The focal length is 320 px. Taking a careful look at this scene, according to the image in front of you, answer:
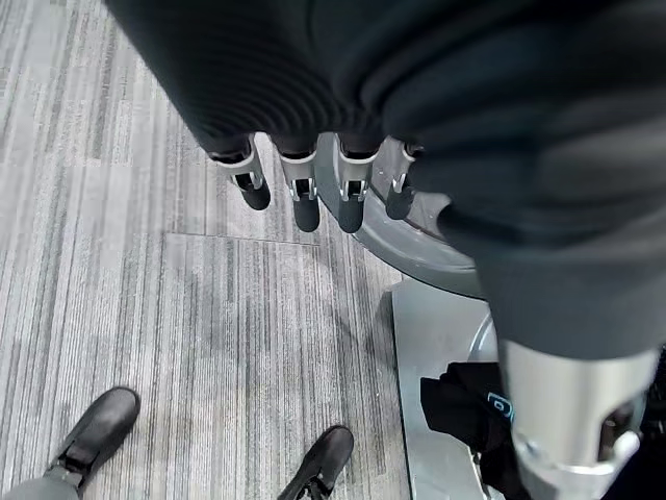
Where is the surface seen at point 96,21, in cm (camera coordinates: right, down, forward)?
(-43.5, -44.3, 57.2)

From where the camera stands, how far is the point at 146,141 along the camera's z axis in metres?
0.56

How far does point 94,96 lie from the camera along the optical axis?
542 millimetres

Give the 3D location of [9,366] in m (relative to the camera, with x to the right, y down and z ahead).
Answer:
(-0.433, 0.128, 0.421)

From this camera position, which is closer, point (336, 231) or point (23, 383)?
point (23, 383)

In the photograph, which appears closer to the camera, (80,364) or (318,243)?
(80,364)

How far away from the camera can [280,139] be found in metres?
0.09

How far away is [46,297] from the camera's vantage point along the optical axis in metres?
0.45

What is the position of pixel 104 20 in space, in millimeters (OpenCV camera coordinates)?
(-424, -449, 579)

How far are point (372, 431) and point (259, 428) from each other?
20.7cm

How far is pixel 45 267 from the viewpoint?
46.2 centimetres

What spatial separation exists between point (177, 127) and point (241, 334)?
15.32 inches

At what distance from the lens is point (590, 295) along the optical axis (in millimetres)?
61

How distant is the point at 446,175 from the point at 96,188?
24.17 inches

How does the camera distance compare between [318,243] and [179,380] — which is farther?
[318,243]

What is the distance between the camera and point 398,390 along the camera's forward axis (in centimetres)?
63.7

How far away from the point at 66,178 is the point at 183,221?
175 mm

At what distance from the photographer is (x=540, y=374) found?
0.08 m

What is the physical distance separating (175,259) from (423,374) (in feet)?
1.49

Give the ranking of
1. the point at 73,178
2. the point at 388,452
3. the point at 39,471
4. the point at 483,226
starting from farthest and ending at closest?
the point at 388,452 → the point at 73,178 → the point at 39,471 → the point at 483,226

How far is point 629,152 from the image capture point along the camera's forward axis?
47 mm

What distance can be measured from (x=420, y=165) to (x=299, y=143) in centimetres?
4.1

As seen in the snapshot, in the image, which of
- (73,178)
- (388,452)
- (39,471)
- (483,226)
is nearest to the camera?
(483,226)
